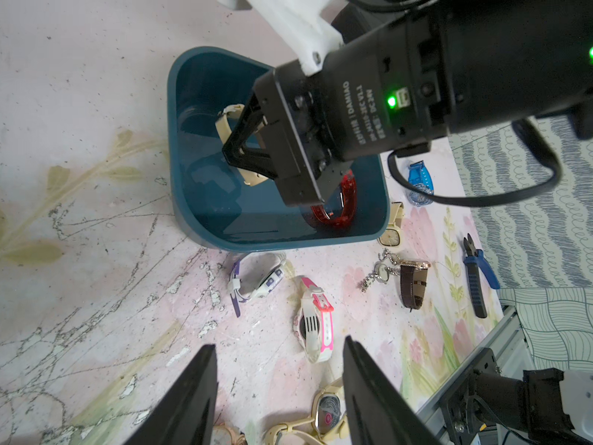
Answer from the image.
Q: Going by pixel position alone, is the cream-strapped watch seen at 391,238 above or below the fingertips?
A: Above.
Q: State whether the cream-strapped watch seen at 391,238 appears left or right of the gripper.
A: Right.
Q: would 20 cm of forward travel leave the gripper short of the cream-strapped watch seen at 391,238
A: Yep.
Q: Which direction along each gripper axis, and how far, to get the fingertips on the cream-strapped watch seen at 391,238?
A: Right by 16.0 cm, down by 10.2 cm, forward by 24.7 cm.
